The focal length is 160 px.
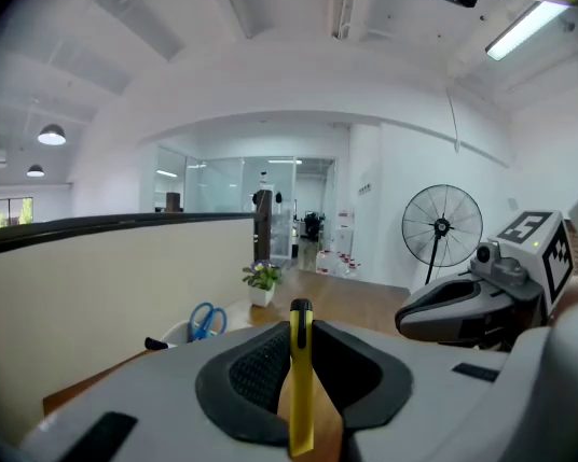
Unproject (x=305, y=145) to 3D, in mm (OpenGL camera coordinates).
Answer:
(343, 1847, -3299)

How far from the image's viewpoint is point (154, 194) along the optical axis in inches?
101.63

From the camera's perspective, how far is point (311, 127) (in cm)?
321.7

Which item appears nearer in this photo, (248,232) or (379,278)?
(248,232)

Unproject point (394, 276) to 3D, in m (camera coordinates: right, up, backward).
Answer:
(1.179, -0.501, -1.573)

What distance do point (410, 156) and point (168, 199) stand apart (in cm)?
299.0

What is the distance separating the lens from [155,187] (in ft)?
9.147

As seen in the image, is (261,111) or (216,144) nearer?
(261,111)

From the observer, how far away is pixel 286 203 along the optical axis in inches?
141.97

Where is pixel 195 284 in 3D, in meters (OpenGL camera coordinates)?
(-0.361, -0.203, -0.563)

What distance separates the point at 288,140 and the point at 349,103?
2.104 m

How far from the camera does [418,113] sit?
4.271 feet

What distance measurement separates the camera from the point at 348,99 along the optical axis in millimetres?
1414

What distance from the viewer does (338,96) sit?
1427 mm

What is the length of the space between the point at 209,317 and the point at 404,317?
1.017ft

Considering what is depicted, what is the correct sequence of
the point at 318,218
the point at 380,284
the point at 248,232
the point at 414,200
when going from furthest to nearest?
the point at 318,218
the point at 414,200
the point at 248,232
the point at 380,284

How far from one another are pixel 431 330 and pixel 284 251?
3673mm

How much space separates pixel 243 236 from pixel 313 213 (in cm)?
411.7

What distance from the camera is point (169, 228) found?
458 mm

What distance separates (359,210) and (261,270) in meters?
2.222

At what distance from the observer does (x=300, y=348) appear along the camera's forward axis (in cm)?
9.2

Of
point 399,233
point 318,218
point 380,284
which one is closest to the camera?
point 380,284

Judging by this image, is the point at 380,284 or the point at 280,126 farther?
the point at 280,126
